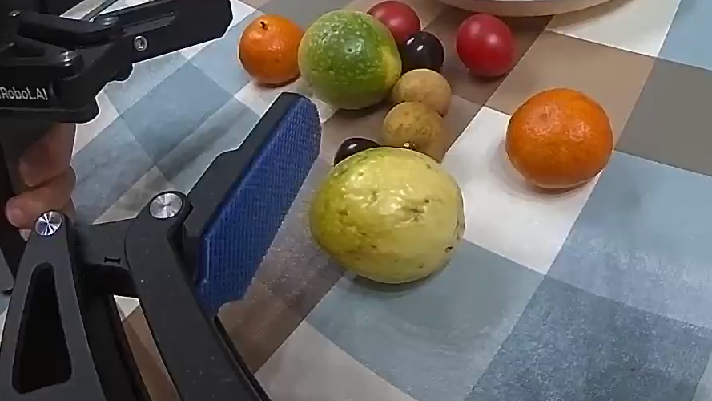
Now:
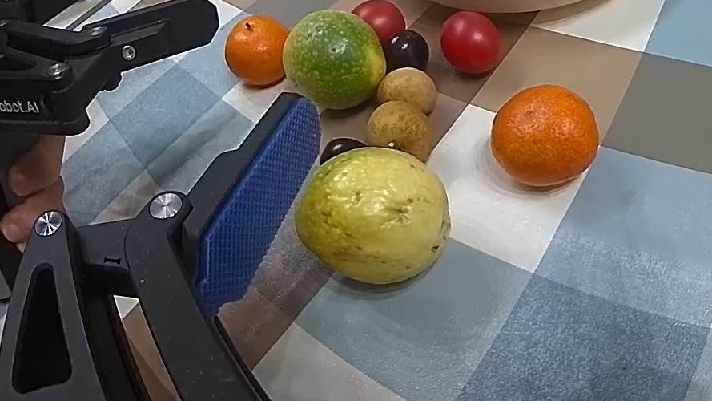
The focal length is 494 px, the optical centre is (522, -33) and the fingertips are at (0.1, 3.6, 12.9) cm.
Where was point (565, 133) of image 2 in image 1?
[580, 136]
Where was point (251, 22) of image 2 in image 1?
[265, 21]
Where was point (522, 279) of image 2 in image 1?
[534, 280]
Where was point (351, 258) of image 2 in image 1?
[365, 257]
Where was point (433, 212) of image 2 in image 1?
[448, 213]
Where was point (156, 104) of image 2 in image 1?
[167, 100]
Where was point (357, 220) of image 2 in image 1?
[372, 219]
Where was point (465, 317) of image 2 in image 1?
[476, 317]
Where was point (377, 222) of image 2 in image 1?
[392, 221]
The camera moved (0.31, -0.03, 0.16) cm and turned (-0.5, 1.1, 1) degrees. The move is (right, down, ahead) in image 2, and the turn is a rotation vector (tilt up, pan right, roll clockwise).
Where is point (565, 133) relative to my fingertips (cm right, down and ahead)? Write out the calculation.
Match in image 1: (580, 136)
Lens distortion: small
Corrected for the turn = (580, 136) rotated by (0.5, -1.1, -1) degrees = (573, 130)
Parallax in x = 573 - 565 = 8 px, too small to triangulate
Depth by eye ≈ 16.7 cm
Right of the camera ≈ 1.5 cm
Down from the camera ≈ 5.9 cm
Offset = (right, down, depth) - fingertips = (1.5, 5.9, 16.7) - (0.1, 3.6, 12.9) = (1.4, 2.3, 3.8) cm
Between the fingers? no
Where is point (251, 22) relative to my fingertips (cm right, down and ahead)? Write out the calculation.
Match in image 1: (265, 21)
Lens distortion: too large to triangulate
Depth by eye ≈ 24.0 cm
Right of the camera ≈ -14.9 cm
Down from the camera ≈ 3.0 cm
Offset = (right, down, depth) - fingertips = (-14.9, 3.0, 24.0) - (0.1, 3.6, 12.9) = (-15.0, -0.6, 11.1) cm
Between the fingers? no
